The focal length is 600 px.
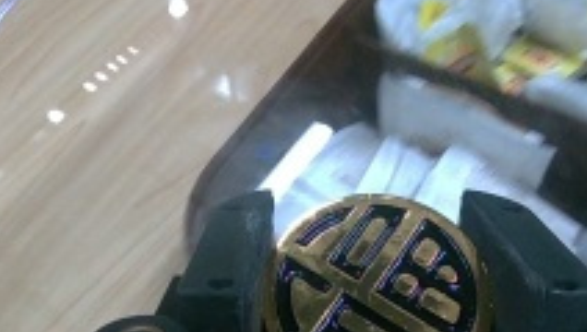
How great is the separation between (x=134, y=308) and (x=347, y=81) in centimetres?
12.9

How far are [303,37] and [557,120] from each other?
6.04 inches

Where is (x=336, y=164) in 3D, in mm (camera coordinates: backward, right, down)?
(-246, 18, 0)

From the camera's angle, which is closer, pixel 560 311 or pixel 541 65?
pixel 560 311

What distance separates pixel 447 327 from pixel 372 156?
166 millimetres

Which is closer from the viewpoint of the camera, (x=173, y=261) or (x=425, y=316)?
(x=425, y=316)

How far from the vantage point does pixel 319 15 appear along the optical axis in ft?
1.11

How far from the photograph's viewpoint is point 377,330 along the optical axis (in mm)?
87

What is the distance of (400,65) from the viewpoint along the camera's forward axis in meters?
0.24

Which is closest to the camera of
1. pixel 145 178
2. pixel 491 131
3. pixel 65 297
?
pixel 491 131

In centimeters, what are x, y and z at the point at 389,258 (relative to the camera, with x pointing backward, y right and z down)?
(-9.4, 1.5, 1.5)

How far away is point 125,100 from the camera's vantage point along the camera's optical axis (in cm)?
31.4

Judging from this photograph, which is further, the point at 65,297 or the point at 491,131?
the point at 65,297

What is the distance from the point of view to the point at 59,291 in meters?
0.25

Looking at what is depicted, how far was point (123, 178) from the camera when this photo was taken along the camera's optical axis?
11.21 inches

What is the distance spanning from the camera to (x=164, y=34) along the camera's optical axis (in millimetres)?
342

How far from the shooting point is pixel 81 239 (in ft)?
0.88

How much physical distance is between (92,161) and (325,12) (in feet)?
0.48

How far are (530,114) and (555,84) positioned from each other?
17mm

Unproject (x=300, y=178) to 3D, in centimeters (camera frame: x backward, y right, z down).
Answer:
(-24.1, 0.3, 0.5)

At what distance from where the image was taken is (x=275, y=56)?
32.2 cm

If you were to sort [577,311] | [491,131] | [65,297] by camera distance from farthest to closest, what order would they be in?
1. [65,297]
2. [491,131]
3. [577,311]

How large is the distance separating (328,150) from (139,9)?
6.65 inches
